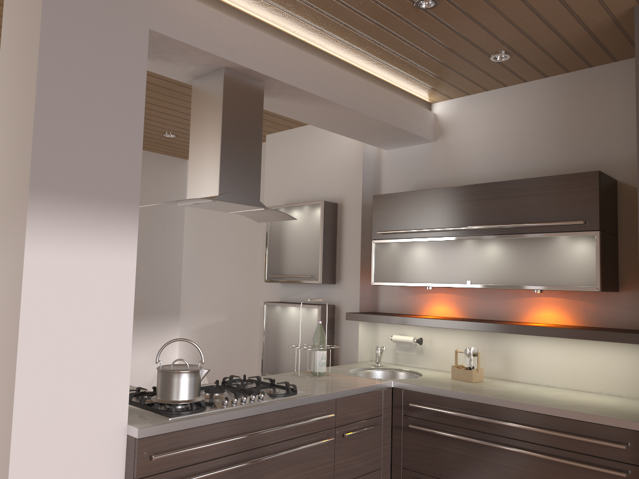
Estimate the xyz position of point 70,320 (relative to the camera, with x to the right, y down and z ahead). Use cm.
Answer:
(-86, 28, 191)

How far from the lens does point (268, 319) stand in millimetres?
4286

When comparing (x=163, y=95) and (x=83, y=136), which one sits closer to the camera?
(x=83, y=136)

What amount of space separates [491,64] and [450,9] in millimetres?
707

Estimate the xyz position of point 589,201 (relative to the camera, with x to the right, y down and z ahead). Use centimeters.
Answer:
(134, -19, 276)

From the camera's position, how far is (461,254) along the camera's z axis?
321cm

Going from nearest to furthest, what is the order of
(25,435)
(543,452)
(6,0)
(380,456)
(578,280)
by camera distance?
(25,435)
(6,0)
(543,452)
(578,280)
(380,456)

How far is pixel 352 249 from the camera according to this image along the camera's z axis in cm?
398

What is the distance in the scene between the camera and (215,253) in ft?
17.4

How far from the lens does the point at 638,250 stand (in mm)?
2873

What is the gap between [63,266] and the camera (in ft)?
6.25

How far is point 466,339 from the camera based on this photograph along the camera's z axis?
3.48m

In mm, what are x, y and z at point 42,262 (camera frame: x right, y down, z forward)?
(-928, 78, 1851)

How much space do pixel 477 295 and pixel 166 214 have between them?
11.0ft

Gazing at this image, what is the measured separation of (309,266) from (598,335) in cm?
197

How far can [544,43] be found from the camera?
2.82m

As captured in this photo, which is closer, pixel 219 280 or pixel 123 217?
pixel 123 217

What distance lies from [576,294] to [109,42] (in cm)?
263

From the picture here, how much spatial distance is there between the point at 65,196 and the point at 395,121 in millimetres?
2098

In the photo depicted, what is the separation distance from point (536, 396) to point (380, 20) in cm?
203

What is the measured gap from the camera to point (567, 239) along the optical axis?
2.82 meters

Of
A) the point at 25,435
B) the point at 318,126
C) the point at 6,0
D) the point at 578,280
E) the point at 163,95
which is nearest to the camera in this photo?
the point at 25,435

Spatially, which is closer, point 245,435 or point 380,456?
point 245,435
